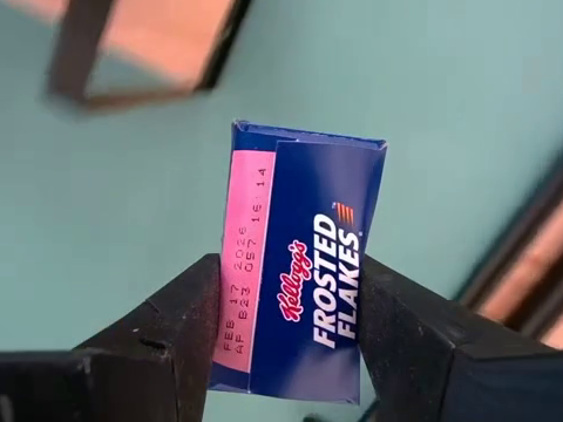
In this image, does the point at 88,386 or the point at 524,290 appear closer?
the point at 88,386

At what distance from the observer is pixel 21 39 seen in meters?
0.268

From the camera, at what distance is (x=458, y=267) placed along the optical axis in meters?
0.315

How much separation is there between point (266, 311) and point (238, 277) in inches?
0.43

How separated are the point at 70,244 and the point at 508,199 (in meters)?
0.354

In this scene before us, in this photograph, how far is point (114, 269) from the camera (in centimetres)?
32.2

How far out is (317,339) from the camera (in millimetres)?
95

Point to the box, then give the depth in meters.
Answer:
(297, 269), 0.096 meters

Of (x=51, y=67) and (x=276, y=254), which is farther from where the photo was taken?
(x=51, y=67)

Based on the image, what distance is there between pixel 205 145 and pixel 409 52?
161 millimetres

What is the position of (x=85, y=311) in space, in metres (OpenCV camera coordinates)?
(-0.178, 0.091, 0.333)

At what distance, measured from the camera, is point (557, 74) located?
273mm

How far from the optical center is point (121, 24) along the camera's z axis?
0.225 m

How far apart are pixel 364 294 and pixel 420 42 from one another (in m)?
0.236

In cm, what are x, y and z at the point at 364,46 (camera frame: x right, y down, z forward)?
(5.7, -11.5, 27.0)

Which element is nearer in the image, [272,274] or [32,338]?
[272,274]

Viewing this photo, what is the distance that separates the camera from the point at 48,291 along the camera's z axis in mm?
327

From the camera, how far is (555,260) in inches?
12.13
